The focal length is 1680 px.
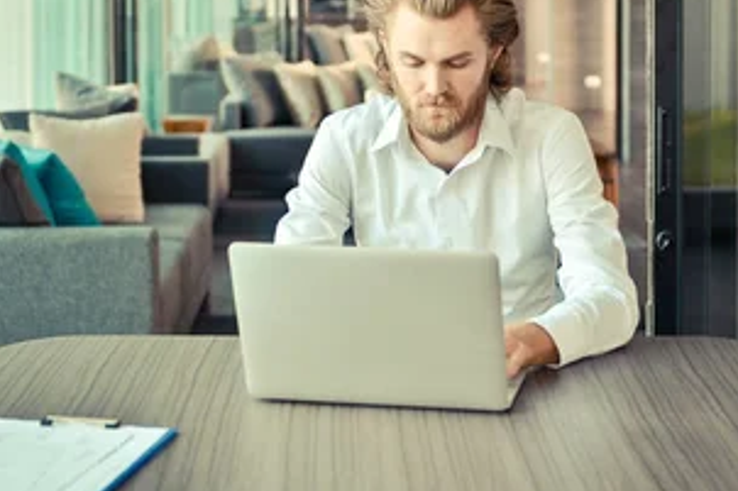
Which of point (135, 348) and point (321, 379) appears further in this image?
point (135, 348)

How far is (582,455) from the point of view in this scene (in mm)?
1898

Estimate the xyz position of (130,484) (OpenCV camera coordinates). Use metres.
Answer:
(-0.25, 0.25, 1.80)

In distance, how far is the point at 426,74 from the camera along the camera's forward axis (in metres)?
2.75

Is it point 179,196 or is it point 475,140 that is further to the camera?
point 179,196

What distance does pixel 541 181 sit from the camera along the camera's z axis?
289 cm

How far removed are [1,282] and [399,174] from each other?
2.36m

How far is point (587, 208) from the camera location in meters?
2.77

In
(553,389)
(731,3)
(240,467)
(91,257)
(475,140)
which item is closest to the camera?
(240,467)

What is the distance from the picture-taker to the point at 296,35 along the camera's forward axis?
34.7ft

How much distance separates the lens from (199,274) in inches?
258

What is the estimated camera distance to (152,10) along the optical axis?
1037 cm

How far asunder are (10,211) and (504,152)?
97.8 inches

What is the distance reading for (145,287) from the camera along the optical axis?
16.4ft

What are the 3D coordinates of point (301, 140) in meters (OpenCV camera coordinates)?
(-0.38, -0.59, 9.46)

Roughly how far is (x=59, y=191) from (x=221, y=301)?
1836mm

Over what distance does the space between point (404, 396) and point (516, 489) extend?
346 mm

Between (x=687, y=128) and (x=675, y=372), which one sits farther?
(x=687, y=128)

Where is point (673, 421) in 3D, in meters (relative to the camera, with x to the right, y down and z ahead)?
(0.37, 0.22, 2.05)

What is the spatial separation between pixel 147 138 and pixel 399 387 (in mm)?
6171

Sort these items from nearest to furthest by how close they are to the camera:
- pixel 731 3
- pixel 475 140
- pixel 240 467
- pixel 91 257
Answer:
pixel 240 467 < pixel 475 140 < pixel 731 3 < pixel 91 257

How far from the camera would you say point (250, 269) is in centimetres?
208

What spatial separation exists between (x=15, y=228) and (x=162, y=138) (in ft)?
10.1
